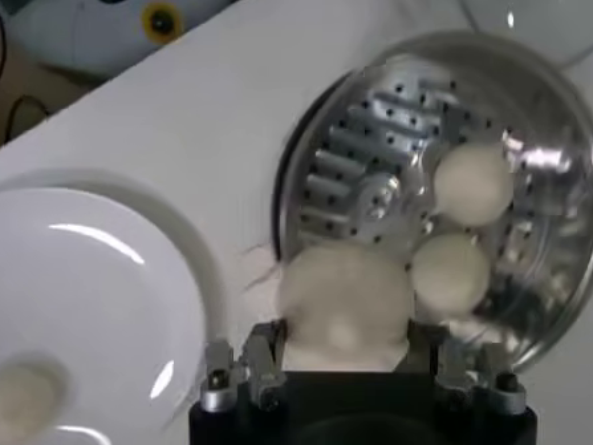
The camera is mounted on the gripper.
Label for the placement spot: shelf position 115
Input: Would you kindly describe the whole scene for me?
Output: A dark gripper holds a pale, rounded item above a white surface. A shiny perforated metal container with two similar pale items is on the right, and a white dish with another pale item is on the left.
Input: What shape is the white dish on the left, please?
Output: Round
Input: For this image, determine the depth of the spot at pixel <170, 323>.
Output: ~52.3 cm
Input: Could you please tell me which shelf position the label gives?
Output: Shelf position 115
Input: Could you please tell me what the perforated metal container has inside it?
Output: Two pale, round items
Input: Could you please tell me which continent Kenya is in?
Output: Kenya is in Africa.
